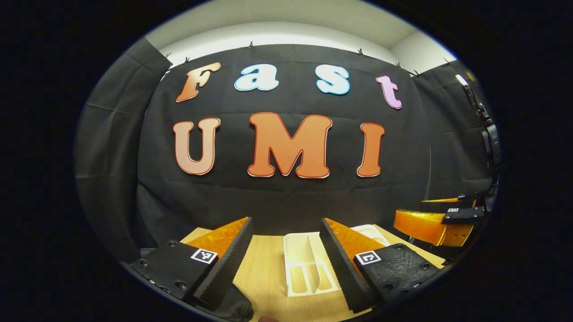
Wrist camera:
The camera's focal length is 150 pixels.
Prompt: Quick one: depth of the white slotted bookshelf located at [309, 268]?
Response: 41.7 cm.

Prompt: The spot at pixel [330, 86] to the white slotted bookshelf located at [309, 268], how far?
Response: 94.3 cm.

Prompt: The spot at pixel [303, 243] or the spot at pixel [235, 185], which one's closer?
Response: The spot at pixel [303, 243].

Prompt: Find the distance between the spot at pixel [330, 86] and the camera.
Response: 60.1 cm.

Prompt: Any idea how far the spot at pixel [397, 150] is from the spot at pixel [303, 243]?
Response: 75.9 cm.

Prompt: Need depth of the spot at pixel [397, 150] from the camera.
Response: 65.1 cm.

Prompt: Depth reading at the spot at pixel [173, 163]?
Response: 64.2 cm.

